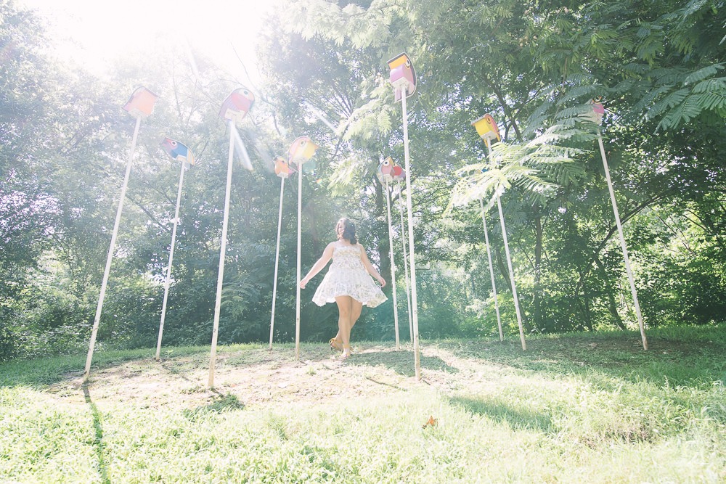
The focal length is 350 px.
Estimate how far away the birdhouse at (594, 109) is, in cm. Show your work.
Edge pixels: (597, 97), (597, 125)
True size ≈ 30.1 cm
Size in the image = 125 - 97 = 28 px
Depth = focal length × true size / size in the image = 350 × 30.1 / 28 = 376.2 cm
